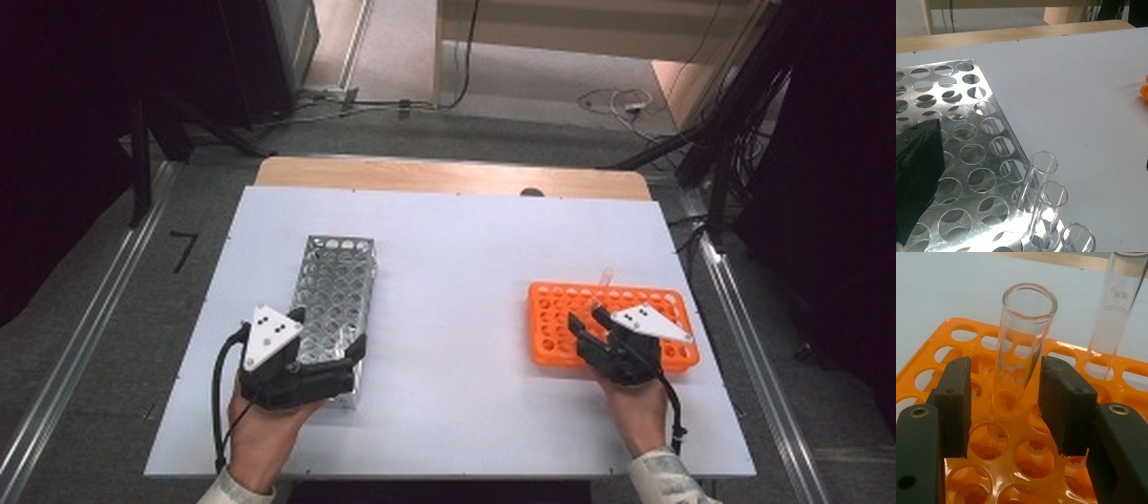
The image puts the spot at x=1111, y=472 at a depth of 0.072 meters.
From the camera's viewpoint, the farther of the spot at x=1132, y=274 and the orange rack @ x=1146, y=410 is the orange rack @ x=1146, y=410.
Measured from the camera, the spot at x=951, y=492 sits behind the spot at x=1015, y=347 by 0.020 meters.
